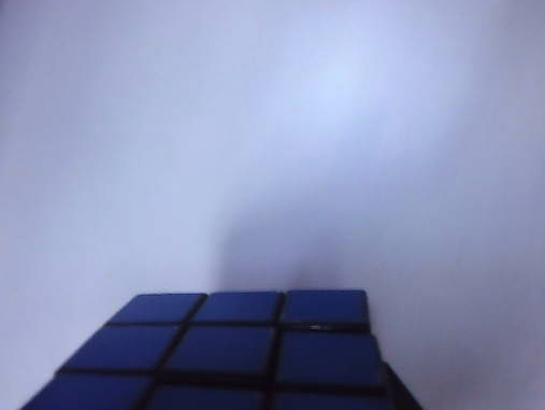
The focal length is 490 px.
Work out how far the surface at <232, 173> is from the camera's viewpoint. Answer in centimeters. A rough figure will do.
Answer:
I'd estimate 15 cm.
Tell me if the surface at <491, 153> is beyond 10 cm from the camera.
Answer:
Yep
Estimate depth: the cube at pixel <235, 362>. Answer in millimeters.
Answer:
About 88 mm.
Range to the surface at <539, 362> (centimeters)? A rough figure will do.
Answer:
Around 13 cm.
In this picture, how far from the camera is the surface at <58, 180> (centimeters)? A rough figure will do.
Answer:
16 cm or so.
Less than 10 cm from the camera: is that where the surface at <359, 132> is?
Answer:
Nope
